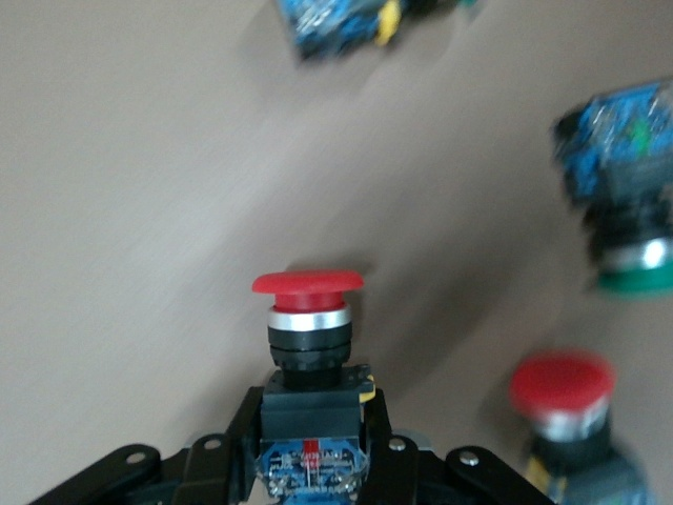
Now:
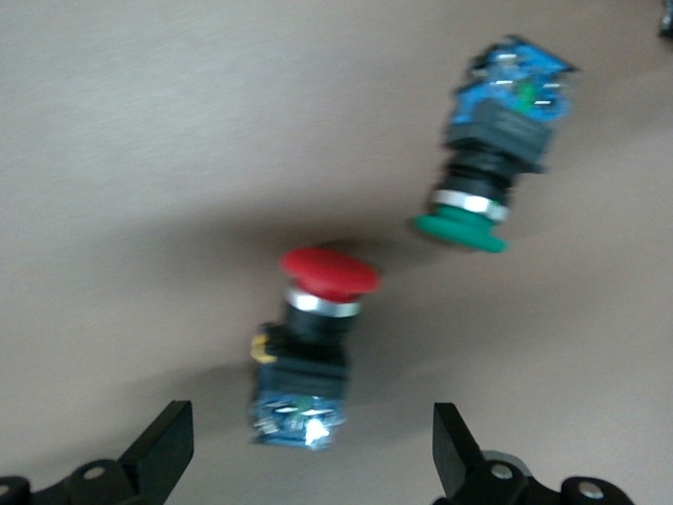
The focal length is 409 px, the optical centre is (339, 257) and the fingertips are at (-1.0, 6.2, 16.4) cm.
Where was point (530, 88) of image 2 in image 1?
[639, 127]
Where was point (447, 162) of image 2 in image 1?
[598, 236]
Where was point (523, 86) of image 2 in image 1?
[631, 129]
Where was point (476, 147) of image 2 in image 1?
[624, 206]
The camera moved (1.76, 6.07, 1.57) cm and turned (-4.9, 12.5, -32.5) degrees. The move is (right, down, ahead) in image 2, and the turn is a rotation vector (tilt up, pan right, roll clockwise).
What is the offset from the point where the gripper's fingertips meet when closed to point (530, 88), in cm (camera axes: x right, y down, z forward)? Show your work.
Same point in image 1: (639, 127)
Lens distortion: small
With the camera's turn undone = (639, 127) rotated by (4.9, -12.5, 32.5) degrees = (553, 248)
Parallax in y = 248 - 88 = 160 px
Pixels from centre = 248 - 257 = -9 px
Depth = (focal length * move down - pixels from centre * move ahead) / parallax = (409 * 6.07 - (-9) * 1.57) / 160 = (2482.63 - (-14.13)) / 160 = 2496.76 / 160 = 15.6 cm
Right of the camera = (x - centre x) * depth / focal length = (530 - 339) * 15.6 / 409 = 7.3 cm
Down from the camera = (y - centre y) * depth / focal length = (88 - 257) * 15.6 / 409 = -6.4 cm
Offset = (right, down, depth) - fingertips = (7.3, -6.4, 15.6) - (-1.0, 6.2, 16.4) = (8.3, -12.6, -0.8) cm
If I closed now, would that point be between the fingertips? no
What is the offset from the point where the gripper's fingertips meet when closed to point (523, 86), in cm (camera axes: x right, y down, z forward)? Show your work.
Same point in image 1: (631, 129)
Lens distortion: small
With the camera's turn undone = (631, 129) rotated by (4.9, -12.5, 32.5) degrees = (547, 246)
Parallax in y = 246 - 86 = 160 px
Pixels from centre = 246 - 257 = -11 px
Depth = (focal length * move down - pixels from centre * move ahead) / parallax = (409 * 6.07 - (-11) * 1.57) / 160 = (2482.63 - (-17.27)) / 160 = 2499.9 / 160 = 15.6 cm
Right of the camera = (x - centre x) * depth / focal length = (523 - 339) * 15.6 / 409 = 7.0 cm
Down from the camera = (y - centre y) * depth / focal length = (86 - 257) * 15.6 / 409 = -6.5 cm
Offset = (right, down, depth) - fingertips = (7.0, -6.5, 15.6) - (-1.0, 6.2, 16.4) = (8.0, -12.7, -0.8) cm
If I closed now, would that point be between the fingertips? no
